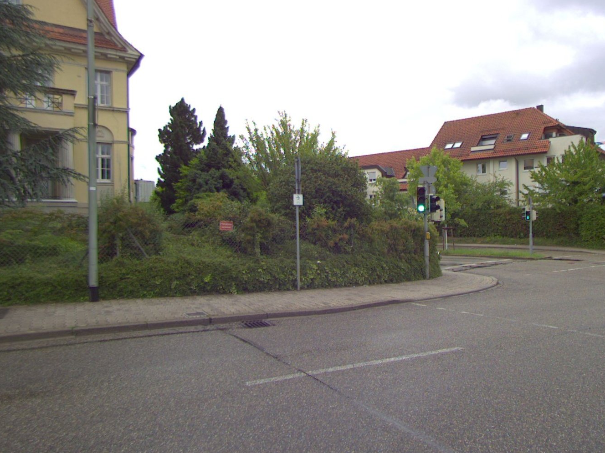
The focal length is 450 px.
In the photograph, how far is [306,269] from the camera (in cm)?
1103

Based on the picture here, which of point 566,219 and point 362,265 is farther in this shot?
point 566,219

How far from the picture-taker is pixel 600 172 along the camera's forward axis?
3550cm

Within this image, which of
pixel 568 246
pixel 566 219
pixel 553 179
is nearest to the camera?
pixel 568 246

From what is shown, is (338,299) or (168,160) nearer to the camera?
(338,299)

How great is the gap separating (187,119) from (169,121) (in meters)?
1.23

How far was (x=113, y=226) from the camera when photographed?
9.01m

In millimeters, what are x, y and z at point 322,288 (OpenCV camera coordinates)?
(493, 1433, 10733)

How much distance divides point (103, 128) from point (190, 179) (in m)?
4.95

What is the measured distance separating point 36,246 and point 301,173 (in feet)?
22.1

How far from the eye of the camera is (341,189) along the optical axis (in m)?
13.5

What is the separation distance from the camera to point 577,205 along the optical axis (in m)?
34.9

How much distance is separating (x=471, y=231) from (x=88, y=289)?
131ft

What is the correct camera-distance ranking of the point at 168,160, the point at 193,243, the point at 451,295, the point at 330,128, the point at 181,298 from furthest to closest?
1. the point at 168,160
2. the point at 330,128
3. the point at 193,243
4. the point at 451,295
5. the point at 181,298

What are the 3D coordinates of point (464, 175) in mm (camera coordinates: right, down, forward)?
(16285, -4938, 44083)

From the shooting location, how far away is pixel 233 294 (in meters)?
9.52

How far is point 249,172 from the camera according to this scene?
701 inches

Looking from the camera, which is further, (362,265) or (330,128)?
(330,128)

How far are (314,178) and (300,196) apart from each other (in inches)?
27.4

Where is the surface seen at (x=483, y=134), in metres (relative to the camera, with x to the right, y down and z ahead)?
(20.83, -10.23, 50.39)

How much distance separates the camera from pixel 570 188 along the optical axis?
3549 cm

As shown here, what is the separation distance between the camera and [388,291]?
1058cm

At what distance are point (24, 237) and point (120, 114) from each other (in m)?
13.3
